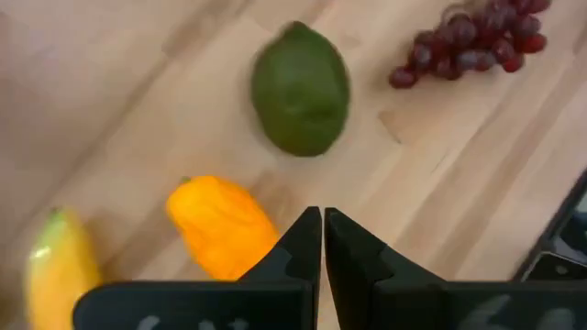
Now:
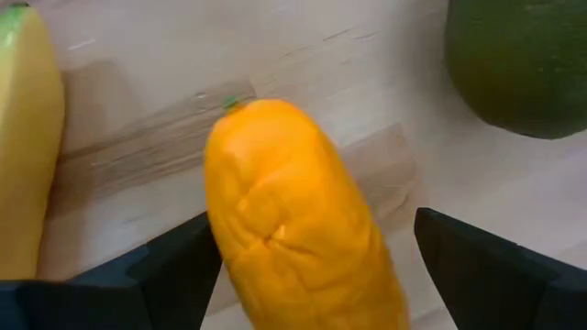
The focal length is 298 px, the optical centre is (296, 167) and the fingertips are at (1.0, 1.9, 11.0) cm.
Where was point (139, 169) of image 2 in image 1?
[147, 253]
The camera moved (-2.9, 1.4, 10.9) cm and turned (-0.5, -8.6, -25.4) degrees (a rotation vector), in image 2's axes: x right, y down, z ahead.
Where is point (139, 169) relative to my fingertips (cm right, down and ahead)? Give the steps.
In image 1: (147, 253)
Lens distortion: small
Without the rotation = (147, 253) rotated by (0.5, 8.6, 25.4) degrees = (178, 187)
Disparity in x = 178 - 139 = 39 px
Pixels from centre = 178 - 296 = -118 px
Depth = (focal length × move right - pixels from centre × move ahead) / disparity = (298 × (-2.9) - (-118) × 10.9) / 39 = (-864.2 - (-1286.2)) / 39 = 422 / 39 = 10.8 cm
Right of the camera = (x - centre x) × depth / focal length = (139 - 296) × 10.8 / 298 = -5.7 cm
Down from the camera = (y - centre y) × depth / focal length = (169 - 167) × 10.8 / 298 = 0.1 cm
From the fingertips = (right, down, depth) - fingertips = (-5.7, 0.1, 10.8) - (1.0, 1.9, 11.0) = (-6.7, -1.8, -0.2) cm
Would closing now pinch that exact spot? no
